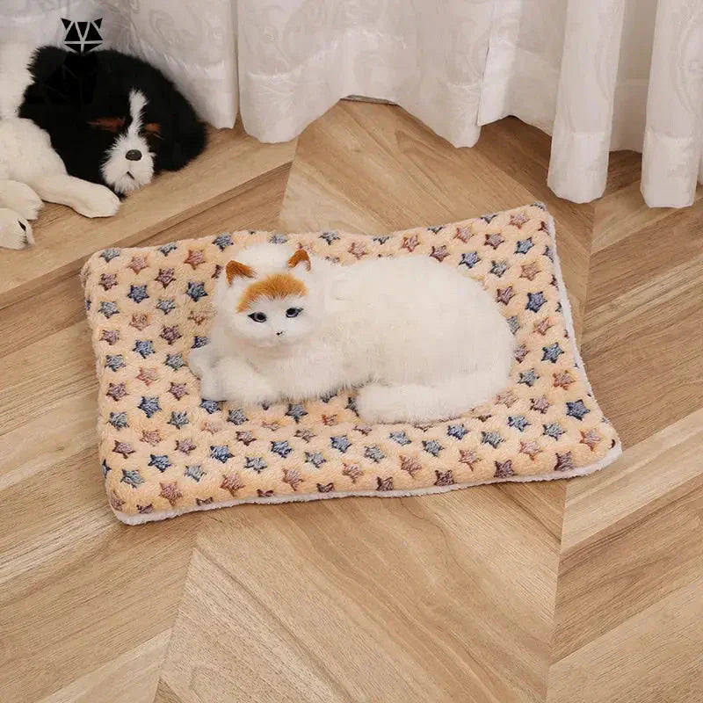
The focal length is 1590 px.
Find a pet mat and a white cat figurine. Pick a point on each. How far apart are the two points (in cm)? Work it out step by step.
Pet mat: at (327, 431), depth ≈ 151.6 cm
White cat figurine: at (352, 336), depth ≈ 148.9 cm
Gap across the image ≈ 9.4 cm
Depth gap = 151.6 − 148.9 = 2.7 cm
Distance = √(gap across the image² + depth gap²) = √(9.4² + 2.7²) = 9.8 cm
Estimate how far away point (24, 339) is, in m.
1.633
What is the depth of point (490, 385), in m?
1.525
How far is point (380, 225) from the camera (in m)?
1.745
